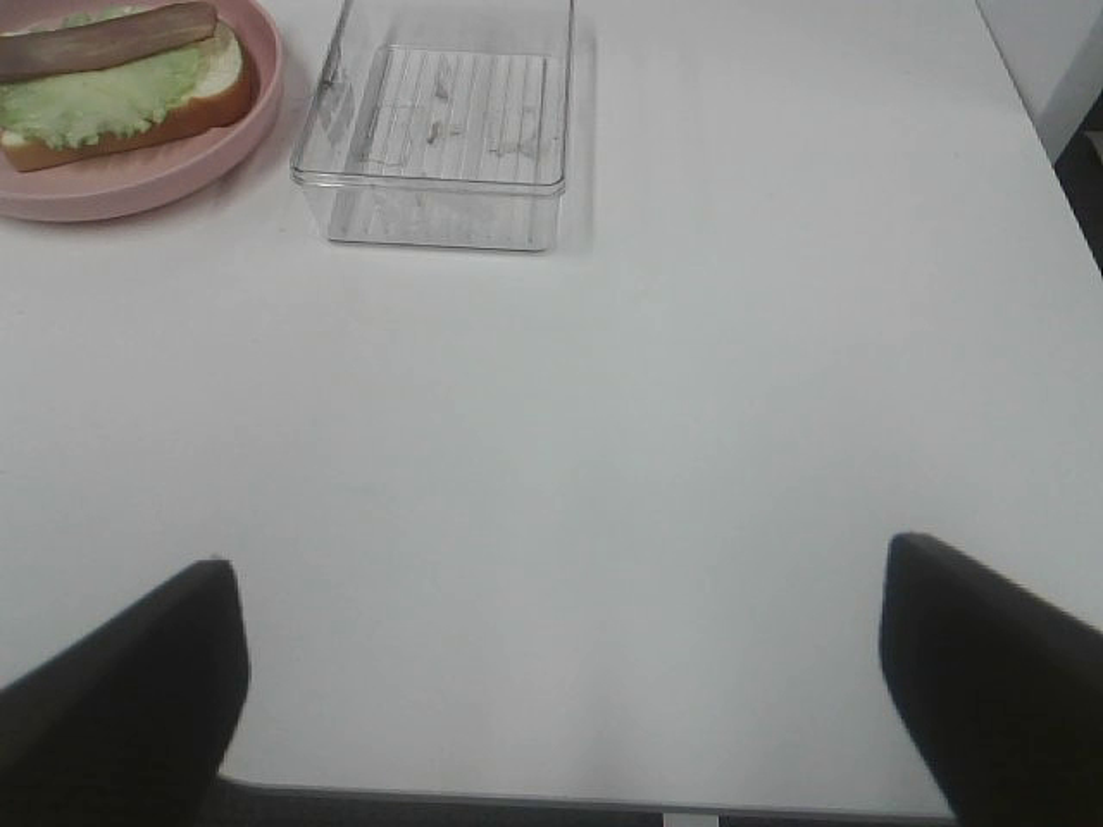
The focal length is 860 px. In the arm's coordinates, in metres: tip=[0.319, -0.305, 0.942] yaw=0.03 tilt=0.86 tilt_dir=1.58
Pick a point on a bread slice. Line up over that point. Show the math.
Bread slice: at (219, 99)
Going straight down, the gripper lands at: (521, 757)
Gap right in the picture ≈ -0.172 m
Gap up in the picture ≈ 0.339 m
Picture right, in the arm's axes = (cos(yaw), sin(yaw)) = (cos(0.03), sin(0.03)) = (1.000, 0.030)
Picture up, in the arm's axes = (-sin(yaw), cos(yaw)) = (-0.030, 1.000)
Move = gap right × picture right + gap up × picture up = -0.172 × (1.000, 0.030) + 0.339 × (-0.030, 1.000) = (-0.182, 0.334) m
Target = tip + move = (0.319, -0.305) + (-0.182, 0.334) = (0.137, 0.029) m
Length of the move = √((-0.182)² + 0.334²) = 0.380 m
Already lined up (within 0.02 m)? 0.380 ≥ 0.02, so no
